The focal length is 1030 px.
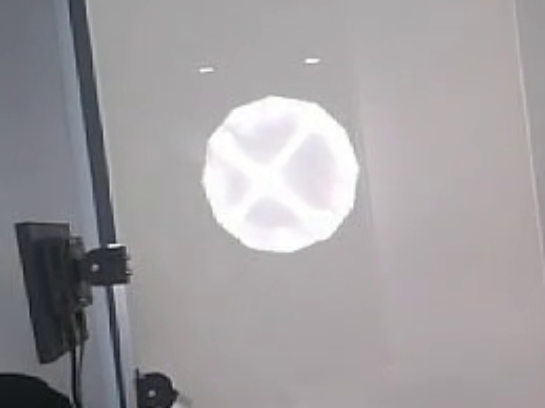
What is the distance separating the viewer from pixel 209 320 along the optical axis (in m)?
2.133

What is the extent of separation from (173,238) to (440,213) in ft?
1.784

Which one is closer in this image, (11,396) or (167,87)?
(167,87)

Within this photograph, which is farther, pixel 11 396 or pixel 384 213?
pixel 11 396

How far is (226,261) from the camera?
2.135 metres

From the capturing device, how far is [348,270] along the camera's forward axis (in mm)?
2120

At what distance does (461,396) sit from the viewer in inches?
82.52

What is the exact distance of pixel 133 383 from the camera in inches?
55.25

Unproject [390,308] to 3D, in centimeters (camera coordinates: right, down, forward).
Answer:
(23.9, 21.3, 211.2)

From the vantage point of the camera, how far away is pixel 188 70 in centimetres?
215.5

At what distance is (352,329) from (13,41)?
179.6 centimetres

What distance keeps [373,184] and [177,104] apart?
422 mm

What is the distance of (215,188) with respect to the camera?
214.3 centimetres

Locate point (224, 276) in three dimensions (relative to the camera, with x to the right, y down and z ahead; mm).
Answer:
(-97, 148, 2134)

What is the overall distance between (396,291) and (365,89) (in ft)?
1.373

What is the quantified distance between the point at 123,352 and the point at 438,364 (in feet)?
2.942

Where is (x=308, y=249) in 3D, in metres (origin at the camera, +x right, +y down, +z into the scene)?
(0.072, 0.092, 2.125)

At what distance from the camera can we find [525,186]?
2.104 meters

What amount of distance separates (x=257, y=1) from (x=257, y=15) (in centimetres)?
2.9

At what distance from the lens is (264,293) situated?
2.128 metres
